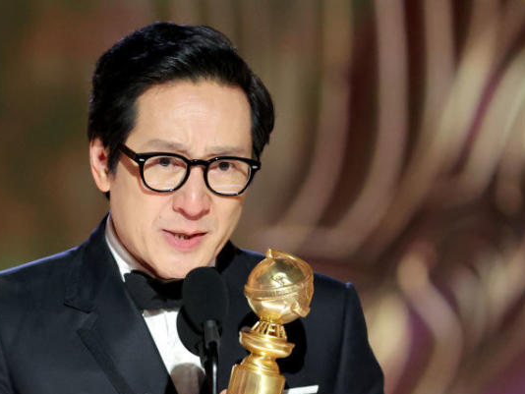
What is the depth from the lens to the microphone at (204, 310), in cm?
843.7
